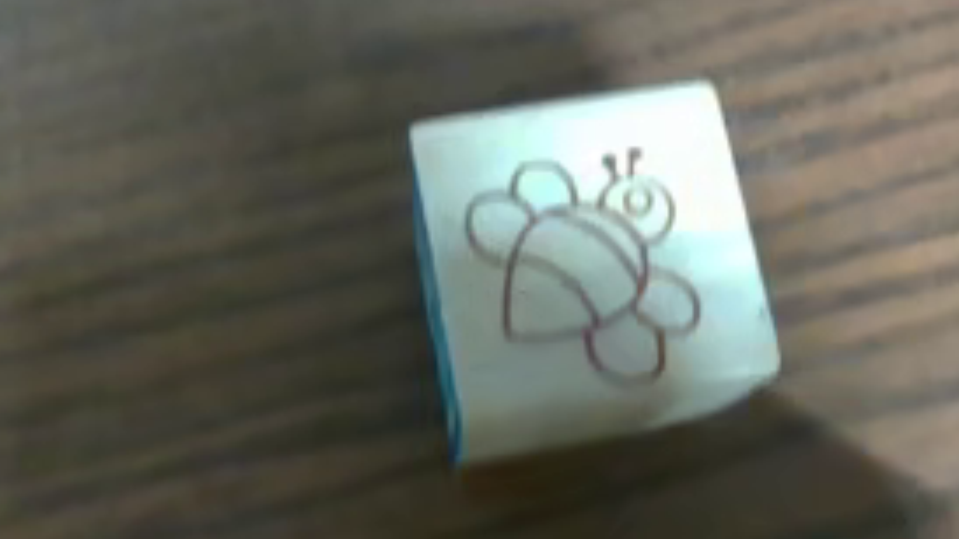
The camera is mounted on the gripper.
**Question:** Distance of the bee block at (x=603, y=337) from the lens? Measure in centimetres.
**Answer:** 10.5

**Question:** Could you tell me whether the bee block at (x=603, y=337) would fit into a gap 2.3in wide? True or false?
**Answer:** true

